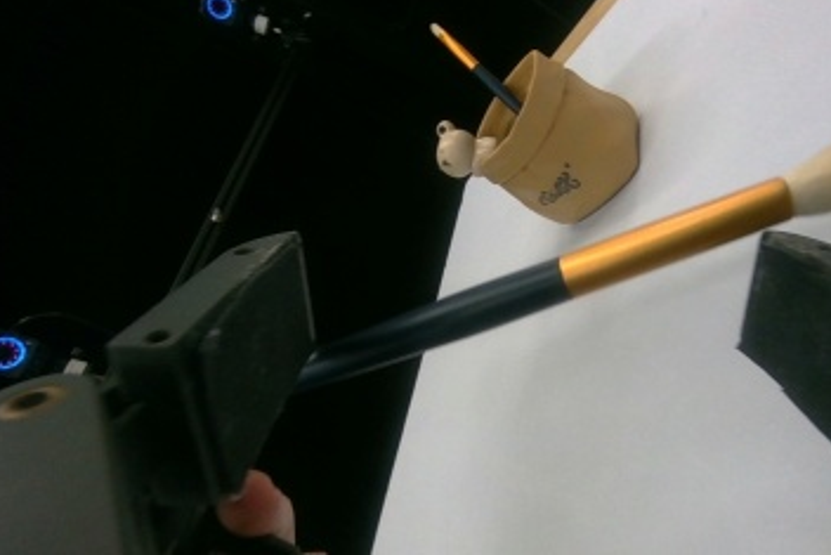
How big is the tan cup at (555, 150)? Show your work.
True span ≈ 7.7 cm
Edge pixels: (525, 203), (592, 86)
Span in the image = sqrt((592 - 525)^2 + (203 - 86)^2) = 135 px
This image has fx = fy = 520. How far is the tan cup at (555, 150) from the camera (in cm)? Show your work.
Depth = focal length * true span / span in the image = 520 * 7.7 / 135 = 29.7 cm
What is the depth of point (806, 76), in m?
0.201
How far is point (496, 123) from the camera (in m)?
0.333
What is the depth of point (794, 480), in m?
0.151
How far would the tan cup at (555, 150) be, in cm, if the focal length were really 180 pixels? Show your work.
Depth = focal length * true span / span in the image = 180 * 7.7 / 135 = 10.3 cm
